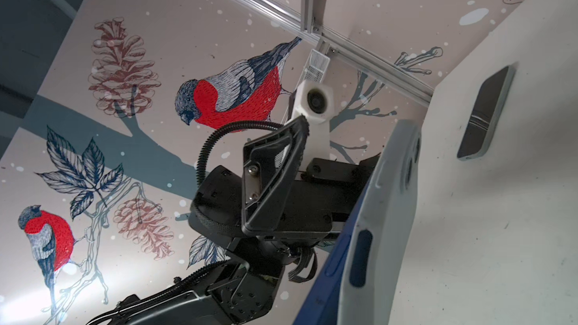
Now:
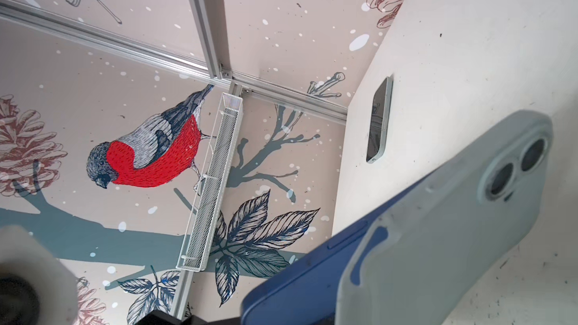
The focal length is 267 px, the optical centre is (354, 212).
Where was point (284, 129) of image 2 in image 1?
[362, 99]
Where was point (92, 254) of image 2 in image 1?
[169, 185]
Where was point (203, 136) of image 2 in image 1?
[283, 91]
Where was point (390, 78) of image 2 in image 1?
[513, 68]
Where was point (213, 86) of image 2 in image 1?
[300, 40]
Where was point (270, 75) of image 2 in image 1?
[361, 37]
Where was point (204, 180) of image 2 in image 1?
hidden
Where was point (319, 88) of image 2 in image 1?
[409, 61]
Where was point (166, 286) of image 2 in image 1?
hidden
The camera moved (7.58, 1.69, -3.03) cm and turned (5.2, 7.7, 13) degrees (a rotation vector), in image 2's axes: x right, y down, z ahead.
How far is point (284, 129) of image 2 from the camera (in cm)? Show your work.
Same point in image 1: (362, 99)
Lens distortion: small, but non-square pixels can throw off triangulation
Depth by eye ≈ 87.0 cm
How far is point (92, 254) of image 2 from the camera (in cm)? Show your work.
Same point in image 1: (169, 185)
Lens distortion: small
Without the rotation = (169, 185) rotated by (-5.2, -7.7, -13) degrees = (111, 259)
Shift in x = 111 − 92 = 19 px
Pixels from centre = 111 − 354 = -243 px
Depth = (focal length × move right − pixels from centre × move ahead) ÷ shift = (267 × 7.58 − (-243) × (-3.03)) ÷ 19 = (2023.86 − 736.29) ÷ 19 = 1287.57 ÷ 19 = 67.8 cm
